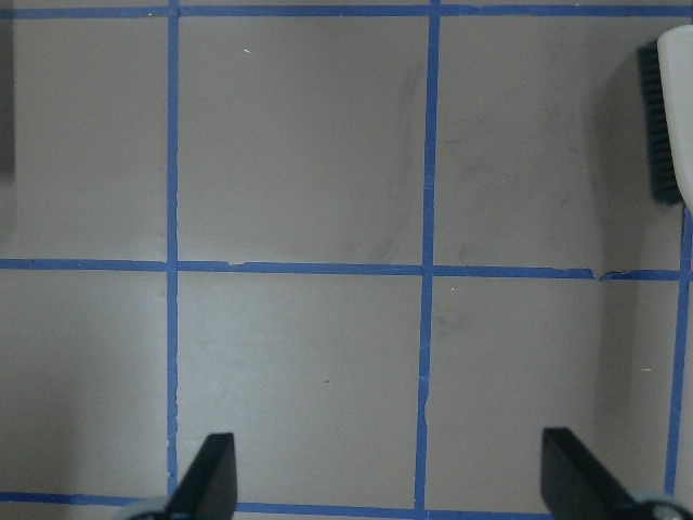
(1) Can you tell how far point (392, 231) is from the camera?
(A) 0.953 metres
(B) 0.235 metres
(C) 0.473 metres
(D) 0.116 metres
Solution: C
(2) Please report the distance between the lens and point (143, 89).
(A) 0.223 metres
(B) 1.002 metres
(C) 0.472 metres
(D) 2.127 metres
Solution: C
(3) Checking: how far is point (200, 43) from my camera right now?
(A) 0.468 metres
(B) 0.227 metres
(C) 0.110 metres
Solution: A
(4) What is the distance between the camera and point (171, 431)?
(A) 0.705 metres
(B) 0.494 metres
Solution: B
